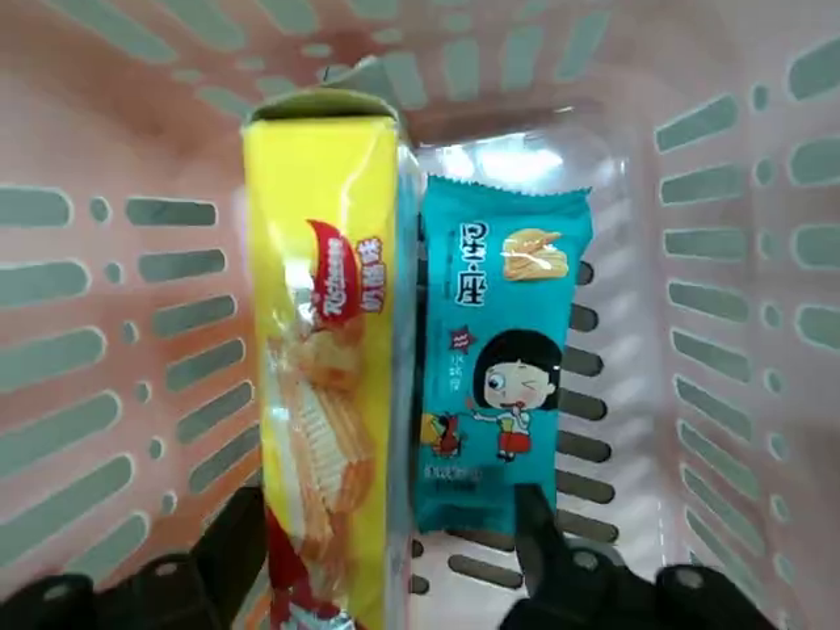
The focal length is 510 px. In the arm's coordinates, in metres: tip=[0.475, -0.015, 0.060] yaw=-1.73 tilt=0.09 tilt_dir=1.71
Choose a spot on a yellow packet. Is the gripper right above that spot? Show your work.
Yellow packet: at (328, 381)
Going straight down, the gripper lands at: (393, 495)
Error right in the picture: about -0.007 m
Error up in the picture: about 0.048 m
Picture right, in the arm's axes = (cos(yaw), sin(yaw)) = (cos(-1.73), sin(-1.73)) = (-0.159, -0.987)
Picture up, in the arm's axes = (-sin(yaw), cos(yaw)) = (0.987, -0.159)
Move = error right * picture right + error up * picture up = -0.007 * (-0.159, -0.987) + 0.048 * (0.987, -0.159) = (0.048, -0.001) m
Target = tip + move = (0.475, -0.015) + (0.048, -0.001) = (0.523, -0.016) m
Length of the move = sqrt(0.048^2 + (-0.001)^2) = 0.048 m
Lined up (within 0.02 m)? 0.048 >= 0.02, so no
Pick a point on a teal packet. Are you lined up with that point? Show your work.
Teal packet: at (505, 368)
Going straight down, the gripper lands at: (393, 495)
Error right in the picture: about 0.035 m
Error up in the picture: about 0.036 m
Picture right, in the arm's axes = (cos(yaw), sin(yaw)) = (cos(-1.73), sin(-1.73)) = (-0.159, -0.987)
Picture up, in the arm's axes = (-sin(yaw), cos(yaw)) = (0.987, -0.159)
Move = error right * picture right + error up * picture up = 0.035 * (-0.159, -0.987) + 0.036 * (0.987, -0.159) = (0.030, -0.040) m
Target = tip + move = (0.475, -0.015) + (0.030, -0.040) = (0.505, -0.055) m
Length of the move = sqrt(0.030^2 + (-0.040)^2) = 0.050 m
Lined up (within 0.02 m)? 0.050 >= 0.02, so no
